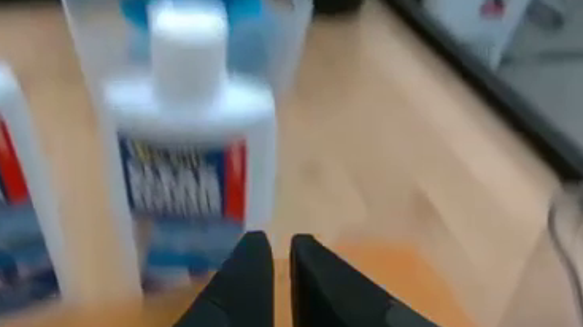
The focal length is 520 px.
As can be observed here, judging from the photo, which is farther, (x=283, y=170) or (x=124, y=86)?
(x=283, y=170)

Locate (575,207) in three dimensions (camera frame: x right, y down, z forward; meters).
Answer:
(0.204, 0.032, 0.393)

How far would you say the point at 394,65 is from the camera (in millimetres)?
526

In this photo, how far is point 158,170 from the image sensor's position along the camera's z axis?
197mm

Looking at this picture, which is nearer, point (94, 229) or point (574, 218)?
point (94, 229)

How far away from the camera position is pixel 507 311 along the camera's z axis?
315mm

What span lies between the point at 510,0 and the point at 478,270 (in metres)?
2.023

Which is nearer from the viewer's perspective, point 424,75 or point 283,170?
point 283,170

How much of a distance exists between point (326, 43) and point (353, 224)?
255mm

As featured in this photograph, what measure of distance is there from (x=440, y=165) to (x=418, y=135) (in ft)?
0.123

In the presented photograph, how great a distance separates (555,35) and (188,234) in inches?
111.05

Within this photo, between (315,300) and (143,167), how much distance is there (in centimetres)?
13.4

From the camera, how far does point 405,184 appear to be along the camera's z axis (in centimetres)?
39.1

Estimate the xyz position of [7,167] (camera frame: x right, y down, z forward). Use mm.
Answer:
(-117, 2, 200)

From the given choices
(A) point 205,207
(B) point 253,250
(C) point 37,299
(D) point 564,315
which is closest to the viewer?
(B) point 253,250

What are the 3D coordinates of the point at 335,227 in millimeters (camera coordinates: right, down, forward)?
(29, 43, 350)

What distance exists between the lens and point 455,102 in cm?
48.5

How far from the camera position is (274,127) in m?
0.198

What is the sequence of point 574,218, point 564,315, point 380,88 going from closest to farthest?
point 564,315, point 574,218, point 380,88

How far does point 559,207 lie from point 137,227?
310 mm

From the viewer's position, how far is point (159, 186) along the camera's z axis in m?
0.204

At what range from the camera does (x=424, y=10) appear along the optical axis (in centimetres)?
58.9

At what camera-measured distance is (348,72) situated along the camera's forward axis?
0.507m
